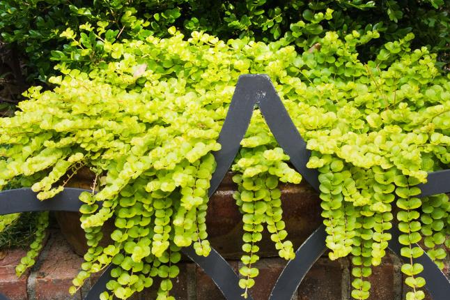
Question: What's the distance to the terracotta planter pot from the camera position?
Answer: roughly 106 cm

